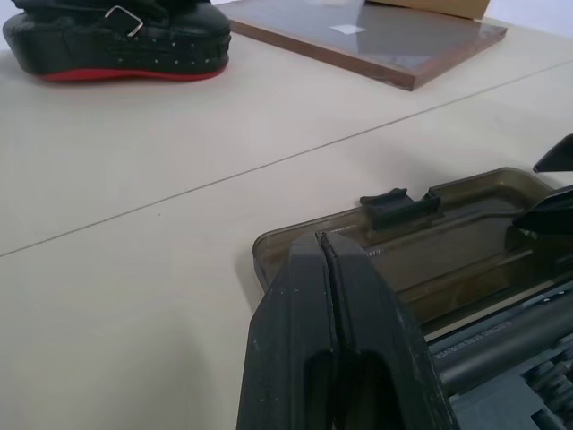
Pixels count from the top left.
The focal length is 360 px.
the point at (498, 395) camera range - 13.6 cm
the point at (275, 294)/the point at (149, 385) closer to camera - the point at (275, 294)
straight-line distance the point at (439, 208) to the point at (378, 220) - 4.9 cm
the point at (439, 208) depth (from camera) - 23.1 cm
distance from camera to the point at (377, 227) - 21.3 cm
